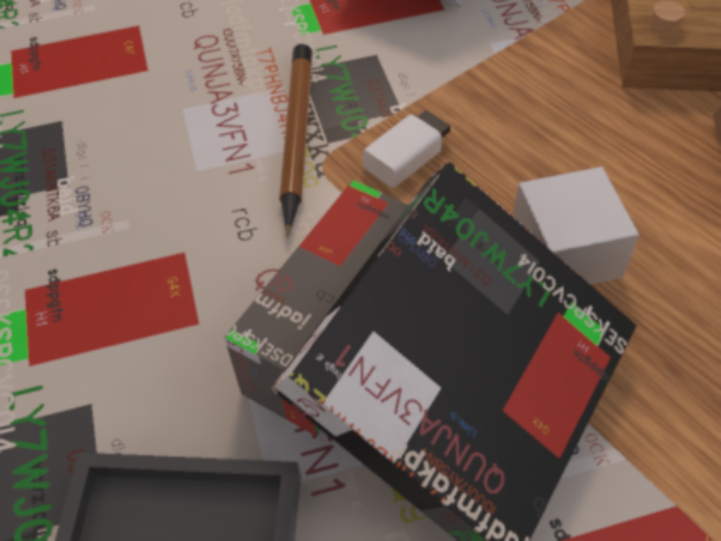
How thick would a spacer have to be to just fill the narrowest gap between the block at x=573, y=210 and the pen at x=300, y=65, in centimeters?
around 9.1 centimetres
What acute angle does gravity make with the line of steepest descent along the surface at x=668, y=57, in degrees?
around 0 degrees
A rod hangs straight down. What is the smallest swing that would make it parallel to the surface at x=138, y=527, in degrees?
around 90 degrees
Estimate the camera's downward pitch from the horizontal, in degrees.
around 54 degrees
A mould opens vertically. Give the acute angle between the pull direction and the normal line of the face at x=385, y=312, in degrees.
around 29 degrees
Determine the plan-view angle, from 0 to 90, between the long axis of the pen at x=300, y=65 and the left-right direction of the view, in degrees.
around 89 degrees
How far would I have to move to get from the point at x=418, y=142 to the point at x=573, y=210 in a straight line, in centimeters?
around 8.1 centimetres
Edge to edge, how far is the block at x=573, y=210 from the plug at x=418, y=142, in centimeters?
around 5.1 centimetres
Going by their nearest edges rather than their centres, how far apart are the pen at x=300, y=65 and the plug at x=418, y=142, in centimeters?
around 2.6 centimetres
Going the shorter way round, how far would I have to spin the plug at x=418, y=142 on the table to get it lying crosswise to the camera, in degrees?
around 45 degrees
